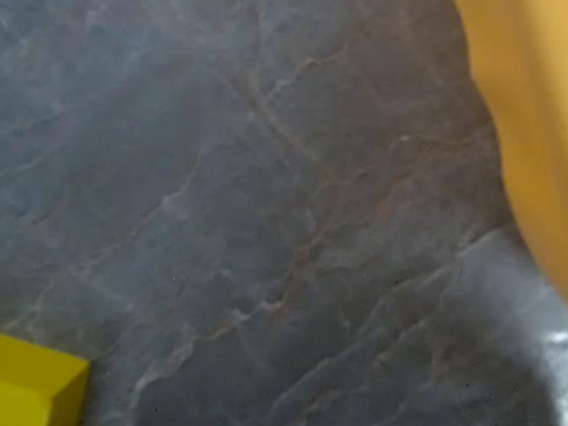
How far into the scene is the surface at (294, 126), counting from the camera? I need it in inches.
Somewhere near 3.7 inches.

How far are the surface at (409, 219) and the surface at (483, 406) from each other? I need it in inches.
Roughly 1.3 inches.

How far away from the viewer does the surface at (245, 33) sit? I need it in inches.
The depth is 3.7 inches.

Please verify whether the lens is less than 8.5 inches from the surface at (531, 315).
yes

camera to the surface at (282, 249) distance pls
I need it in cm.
Around 9.9 centimetres.

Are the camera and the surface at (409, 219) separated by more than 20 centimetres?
no

